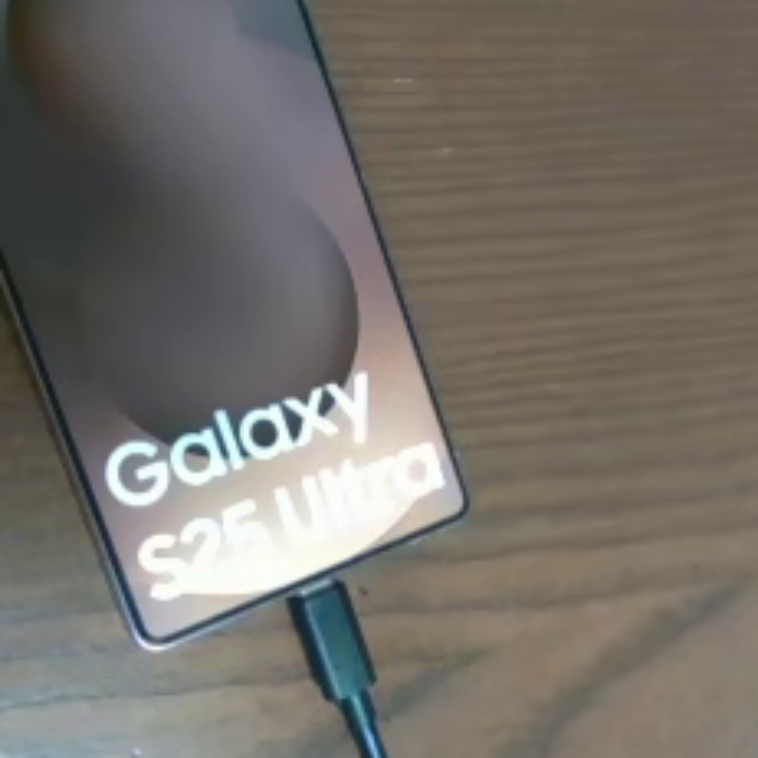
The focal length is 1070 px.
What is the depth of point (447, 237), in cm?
24.0
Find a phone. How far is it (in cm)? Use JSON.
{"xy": [123, 60], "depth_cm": 20.2}
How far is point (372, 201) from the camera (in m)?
0.223
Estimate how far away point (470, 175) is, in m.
0.242
